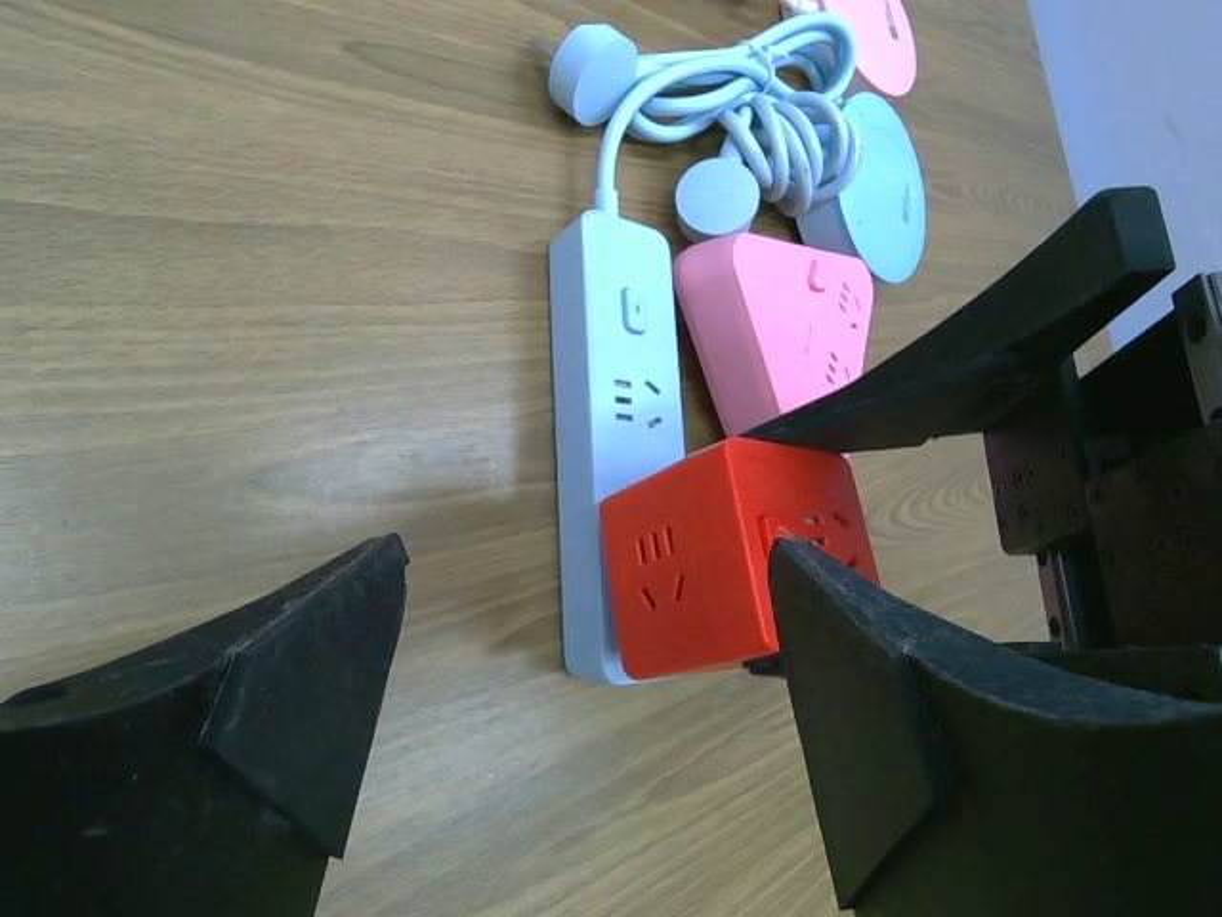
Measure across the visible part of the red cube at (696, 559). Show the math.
True span ≈ 8.3 cm
Endpoints: (605, 580), (864, 521)
Apparent span = √((864 − 605)² + (580 − 521)²) = 266 px
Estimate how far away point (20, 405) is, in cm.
18.6
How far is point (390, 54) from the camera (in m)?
0.269
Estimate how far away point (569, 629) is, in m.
0.265
